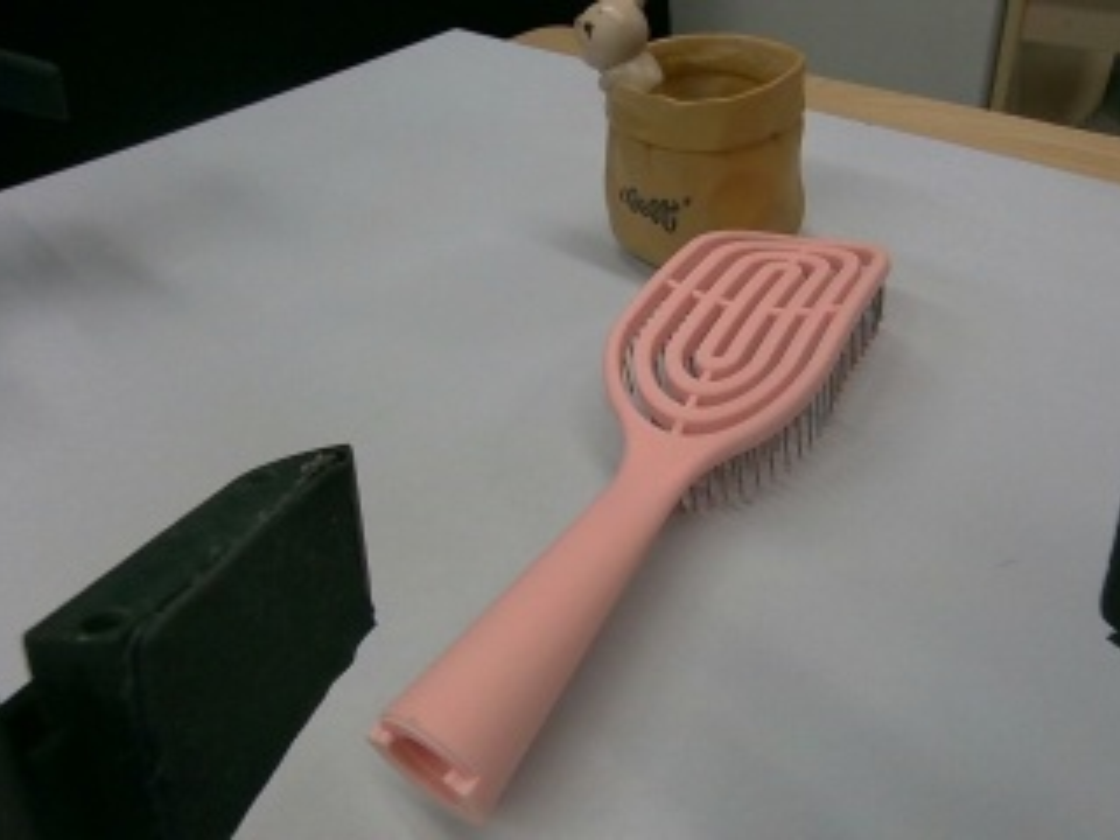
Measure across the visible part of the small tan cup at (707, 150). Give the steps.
Real size ≈ 7.5 cm
Opposite edges: (607, 150), (799, 150)
Size in pixels = 799 − 607 = 192 px
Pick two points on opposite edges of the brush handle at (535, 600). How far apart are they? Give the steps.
Real size ≈ 8.2 cm
Opposite edges: (422, 786), (602, 491)
Size in pixels = √((602 − 422)² + (786 − 491)²) = 346 px
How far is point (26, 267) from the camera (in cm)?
39.5
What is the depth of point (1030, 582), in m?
0.198
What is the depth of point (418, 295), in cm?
33.5
